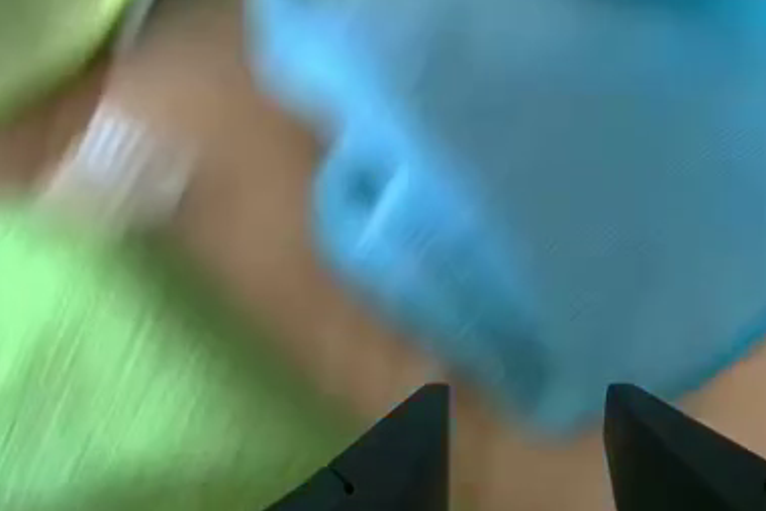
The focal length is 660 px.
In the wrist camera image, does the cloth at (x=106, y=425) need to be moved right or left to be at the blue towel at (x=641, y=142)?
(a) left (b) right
b
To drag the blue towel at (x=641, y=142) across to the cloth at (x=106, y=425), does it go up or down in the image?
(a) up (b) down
b
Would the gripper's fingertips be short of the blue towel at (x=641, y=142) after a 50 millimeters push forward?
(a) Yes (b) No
a
